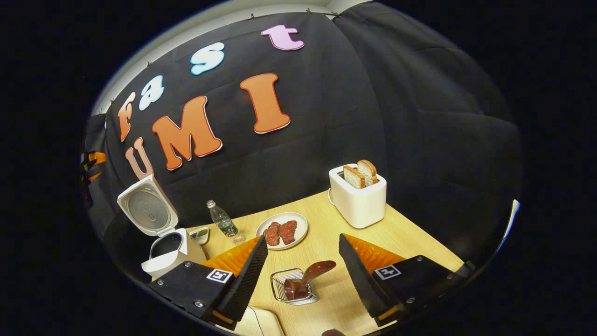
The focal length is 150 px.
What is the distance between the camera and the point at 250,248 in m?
0.108

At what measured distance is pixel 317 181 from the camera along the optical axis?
2.413ft

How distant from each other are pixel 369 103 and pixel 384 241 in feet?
2.300

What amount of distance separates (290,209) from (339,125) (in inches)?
19.35

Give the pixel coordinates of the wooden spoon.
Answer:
(310,275)

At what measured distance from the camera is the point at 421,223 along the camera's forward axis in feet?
1.925

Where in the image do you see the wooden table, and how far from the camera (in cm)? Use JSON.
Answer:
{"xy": [405, 228], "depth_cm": 33.5}

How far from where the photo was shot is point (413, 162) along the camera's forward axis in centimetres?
57.9

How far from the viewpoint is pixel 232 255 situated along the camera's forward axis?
0.304ft

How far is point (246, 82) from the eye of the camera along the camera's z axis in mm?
506

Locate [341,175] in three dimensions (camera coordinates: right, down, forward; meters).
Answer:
(0.141, 0.016, 0.495)

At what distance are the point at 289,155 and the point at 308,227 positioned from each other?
358 mm

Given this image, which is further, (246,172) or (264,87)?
(246,172)

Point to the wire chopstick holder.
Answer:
(294,286)

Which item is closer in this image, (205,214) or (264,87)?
(264,87)

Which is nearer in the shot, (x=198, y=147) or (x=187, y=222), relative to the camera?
(x=198, y=147)

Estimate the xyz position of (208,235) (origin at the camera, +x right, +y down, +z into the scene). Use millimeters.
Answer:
(-455, 358, 571)

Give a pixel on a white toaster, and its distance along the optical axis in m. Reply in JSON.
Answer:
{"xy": [358, 199], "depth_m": 0.365}

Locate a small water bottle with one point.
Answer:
[224, 224]

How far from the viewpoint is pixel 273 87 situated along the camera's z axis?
1.766 ft

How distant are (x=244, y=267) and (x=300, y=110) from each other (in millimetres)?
643

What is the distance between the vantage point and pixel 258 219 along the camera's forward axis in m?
0.634
